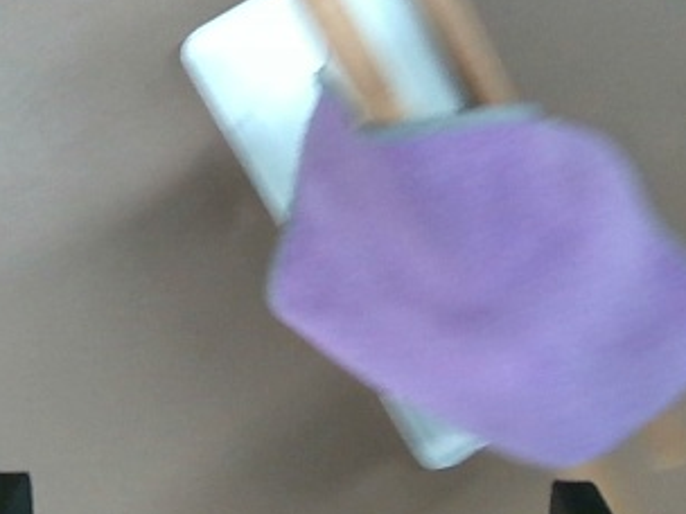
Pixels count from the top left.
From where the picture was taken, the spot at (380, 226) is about 0.30 m away.
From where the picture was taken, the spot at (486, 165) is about 0.27 m away.
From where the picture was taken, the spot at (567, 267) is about 0.29 m away.
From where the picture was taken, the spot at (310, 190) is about 0.33 m away.
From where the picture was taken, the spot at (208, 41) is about 0.37 m away.
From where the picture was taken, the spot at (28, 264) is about 0.38 m away.
